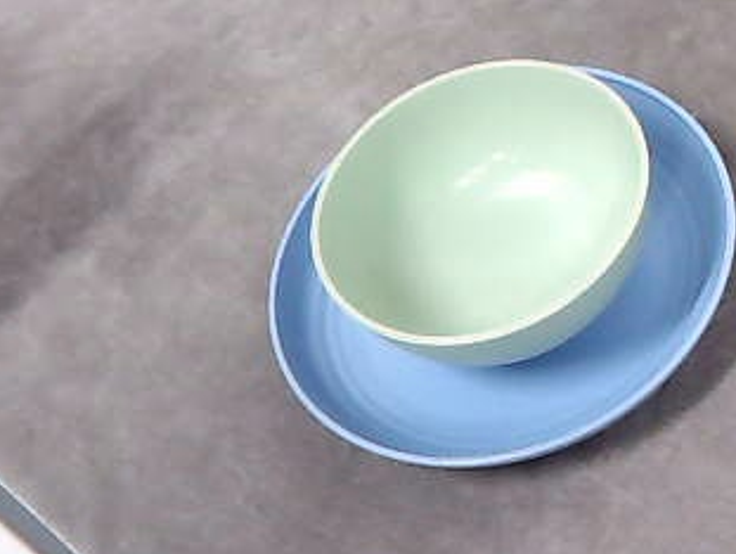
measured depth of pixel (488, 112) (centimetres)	45
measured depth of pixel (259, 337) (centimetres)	49
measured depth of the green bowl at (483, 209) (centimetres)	46
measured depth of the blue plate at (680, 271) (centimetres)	42
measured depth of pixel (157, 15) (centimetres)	66
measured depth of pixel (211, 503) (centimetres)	45
